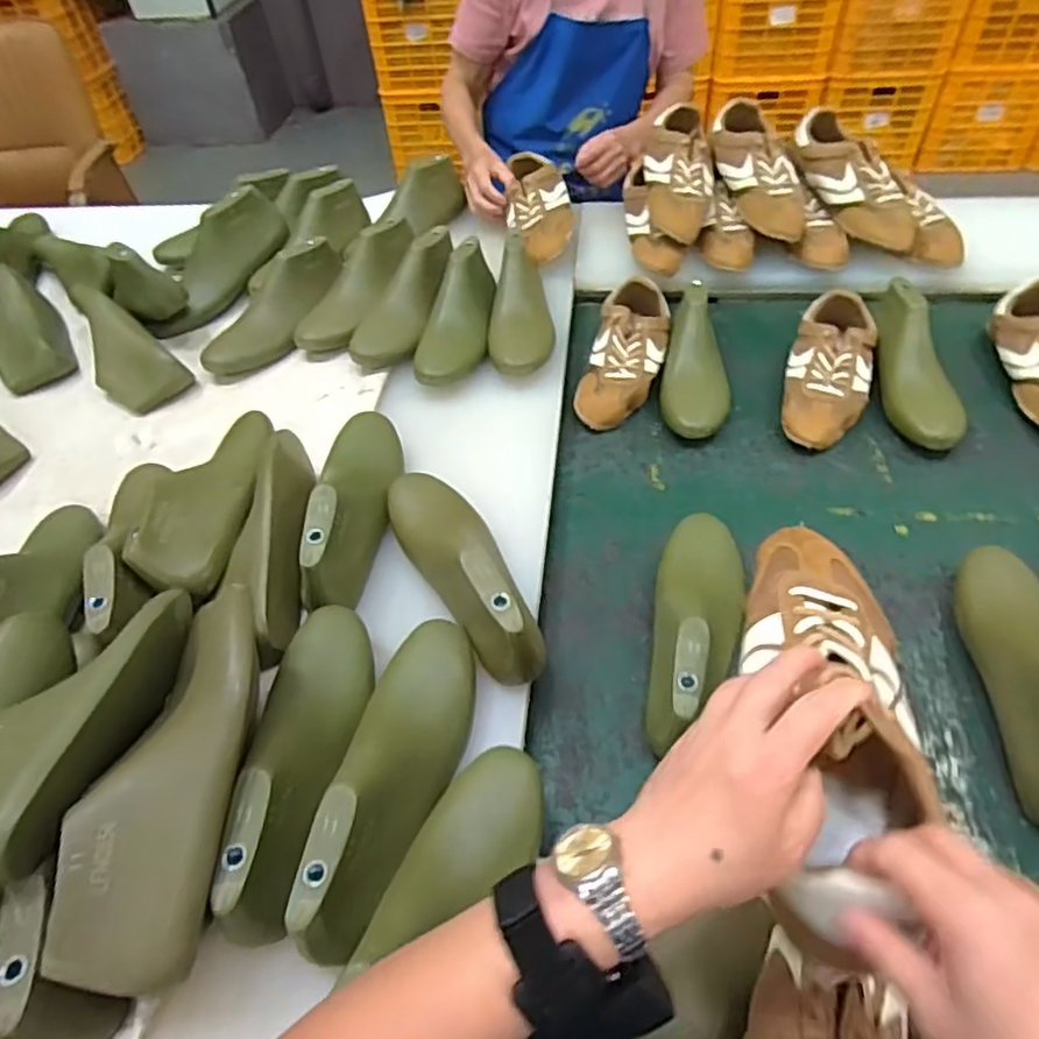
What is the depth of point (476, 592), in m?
0.637
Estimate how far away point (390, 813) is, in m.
0.504
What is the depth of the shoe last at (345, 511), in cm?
73.9
